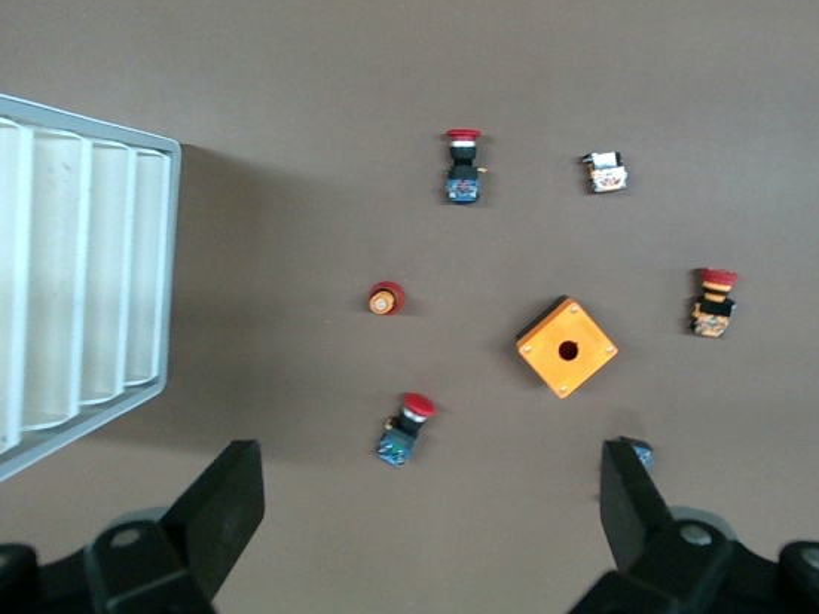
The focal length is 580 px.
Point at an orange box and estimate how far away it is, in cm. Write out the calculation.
Position in the image: (562, 345)
Endpoints: (538, 316), (590, 375)
Size in the image = sqrt((590 - 538)^2 + (375 - 316)^2) = 79 px
Actual size ≈ 8.2 cm
Distance from the camera = focal length * actual size / size in the image = 580 * 8.2 / 79 = 60.2 cm
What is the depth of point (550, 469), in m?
0.68
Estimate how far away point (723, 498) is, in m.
0.68
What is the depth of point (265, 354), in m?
0.66
